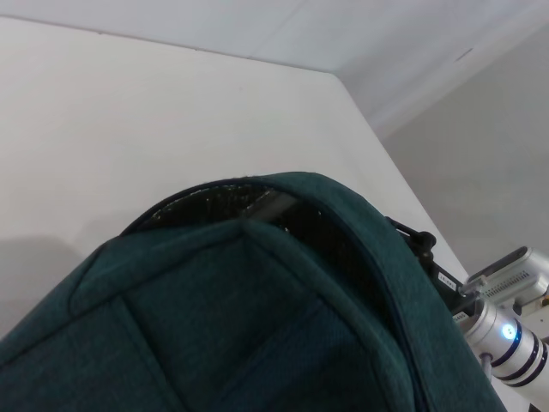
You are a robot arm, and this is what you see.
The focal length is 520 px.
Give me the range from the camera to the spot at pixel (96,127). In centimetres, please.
40.6 centimetres
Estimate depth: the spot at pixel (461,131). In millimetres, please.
1537 millimetres
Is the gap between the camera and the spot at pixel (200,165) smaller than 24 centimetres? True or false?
false
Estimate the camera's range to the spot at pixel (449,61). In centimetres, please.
118.9 centimetres
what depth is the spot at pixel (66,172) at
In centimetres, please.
36.2 centimetres
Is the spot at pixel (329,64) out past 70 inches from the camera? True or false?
false
